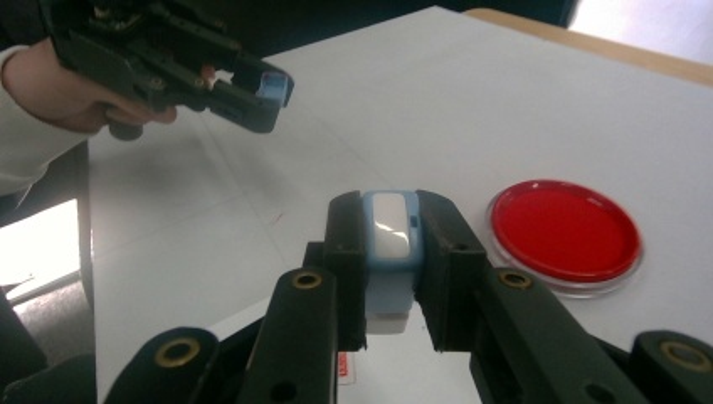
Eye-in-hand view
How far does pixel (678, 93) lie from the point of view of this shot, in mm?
318 mm
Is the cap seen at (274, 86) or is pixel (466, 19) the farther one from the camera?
Pixel (466, 19)
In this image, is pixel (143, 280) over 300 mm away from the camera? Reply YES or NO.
NO
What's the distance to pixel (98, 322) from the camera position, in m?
0.204 m
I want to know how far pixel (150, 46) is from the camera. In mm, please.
228 mm
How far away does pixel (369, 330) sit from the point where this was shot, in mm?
105 mm
